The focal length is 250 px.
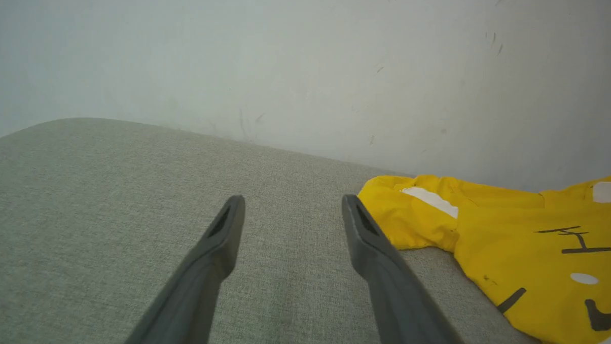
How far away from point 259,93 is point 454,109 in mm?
354

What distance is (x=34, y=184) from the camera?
0.216 m

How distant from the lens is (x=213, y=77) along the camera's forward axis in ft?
1.483

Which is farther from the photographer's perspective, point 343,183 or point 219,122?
point 219,122

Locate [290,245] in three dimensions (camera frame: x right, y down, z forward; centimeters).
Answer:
(-1.2, 6.0, 20.3)

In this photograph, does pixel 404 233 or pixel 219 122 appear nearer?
pixel 404 233

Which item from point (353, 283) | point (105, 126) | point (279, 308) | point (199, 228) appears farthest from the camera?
point (105, 126)

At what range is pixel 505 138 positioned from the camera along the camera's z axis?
0.464 meters

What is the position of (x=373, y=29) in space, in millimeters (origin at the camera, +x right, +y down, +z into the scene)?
(108, -226, 390)

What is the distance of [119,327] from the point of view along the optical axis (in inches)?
5.38

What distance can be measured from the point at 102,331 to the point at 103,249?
0.061m

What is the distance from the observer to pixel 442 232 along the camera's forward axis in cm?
22.9

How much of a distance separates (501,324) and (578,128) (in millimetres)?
488

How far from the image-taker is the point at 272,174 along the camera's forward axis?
296 mm

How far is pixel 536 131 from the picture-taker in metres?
0.452

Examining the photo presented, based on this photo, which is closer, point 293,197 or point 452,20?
point 293,197

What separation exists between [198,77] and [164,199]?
0.310 m

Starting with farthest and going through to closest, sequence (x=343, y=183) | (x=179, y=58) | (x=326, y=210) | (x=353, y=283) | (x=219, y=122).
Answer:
(x=219, y=122) → (x=179, y=58) → (x=343, y=183) → (x=326, y=210) → (x=353, y=283)

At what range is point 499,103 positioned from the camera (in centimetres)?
43.1

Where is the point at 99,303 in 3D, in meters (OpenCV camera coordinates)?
(-0.123, 0.079, 0.144)

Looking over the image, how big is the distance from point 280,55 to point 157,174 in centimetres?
28.4

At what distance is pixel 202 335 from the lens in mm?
63

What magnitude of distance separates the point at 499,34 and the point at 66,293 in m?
0.582
